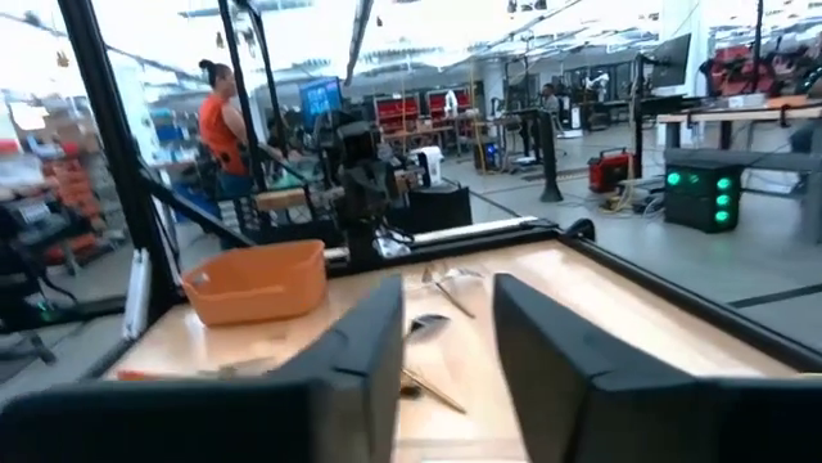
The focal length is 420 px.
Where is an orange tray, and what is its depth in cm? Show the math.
Pixel: (238, 300)
Edges: (186, 293), (325, 275)
Size in pixels = sqrt((325 - 186)**2 + (293 - 275)**2) = 140 px
Actual size ~ 20.1 cm
Depth = focal length * actual size / size in pixels = 420 * 20.1 / 140 = 60.3 cm
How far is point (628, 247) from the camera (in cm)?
325.2
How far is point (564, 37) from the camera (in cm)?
486.4
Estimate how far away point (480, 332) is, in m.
0.504
